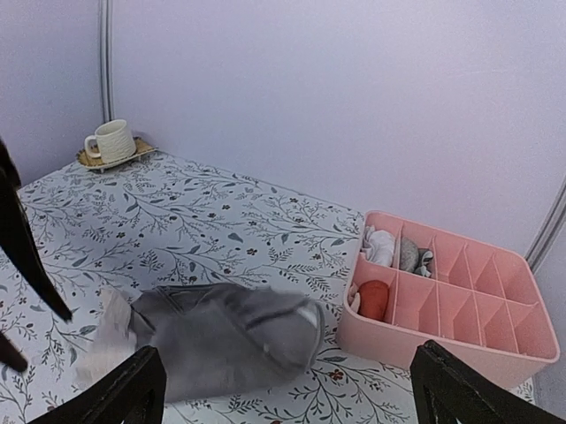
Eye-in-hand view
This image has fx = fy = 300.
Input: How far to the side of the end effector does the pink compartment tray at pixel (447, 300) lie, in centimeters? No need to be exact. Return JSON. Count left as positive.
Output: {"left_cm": -23}
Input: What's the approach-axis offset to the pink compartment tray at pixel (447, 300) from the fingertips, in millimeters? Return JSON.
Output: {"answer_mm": 218}
